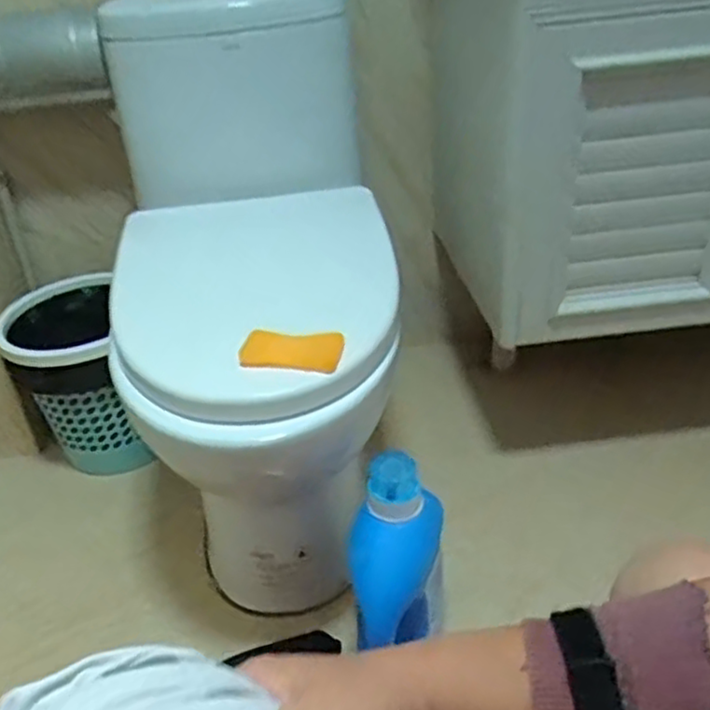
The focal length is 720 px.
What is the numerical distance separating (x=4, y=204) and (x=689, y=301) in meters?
1.085

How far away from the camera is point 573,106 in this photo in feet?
2.752

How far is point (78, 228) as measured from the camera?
1259mm

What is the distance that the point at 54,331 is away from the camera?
1232mm

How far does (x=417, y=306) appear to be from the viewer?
1.436 meters

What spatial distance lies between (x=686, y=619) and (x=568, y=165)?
2.126 ft

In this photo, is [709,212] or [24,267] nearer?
[709,212]

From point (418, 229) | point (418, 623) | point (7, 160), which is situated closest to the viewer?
point (418, 623)

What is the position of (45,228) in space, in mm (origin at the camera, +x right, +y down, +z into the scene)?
(-545, -223, 1243)

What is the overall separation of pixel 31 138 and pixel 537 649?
113.3 centimetres

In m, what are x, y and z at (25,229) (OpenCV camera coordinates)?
(-0.576, -0.220, 1.233)

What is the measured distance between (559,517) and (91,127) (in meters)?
1.006

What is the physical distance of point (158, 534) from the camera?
1.096 metres

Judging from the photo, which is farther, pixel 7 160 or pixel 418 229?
pixel 418 229

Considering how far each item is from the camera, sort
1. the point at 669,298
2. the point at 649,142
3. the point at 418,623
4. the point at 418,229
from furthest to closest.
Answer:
the point at 418,229, the point at 669,298, the point at 649,142, the point at 418,623

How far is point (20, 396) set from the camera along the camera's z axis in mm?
1172

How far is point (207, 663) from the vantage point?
334 mm

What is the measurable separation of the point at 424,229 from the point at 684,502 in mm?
645

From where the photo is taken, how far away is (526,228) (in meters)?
0.912

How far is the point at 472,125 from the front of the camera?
1.043m

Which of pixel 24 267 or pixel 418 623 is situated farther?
pixel 24 267

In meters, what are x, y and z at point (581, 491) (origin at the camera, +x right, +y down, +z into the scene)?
(0.377, 0.227, 1.207)

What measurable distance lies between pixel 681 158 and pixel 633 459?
20.97 inches
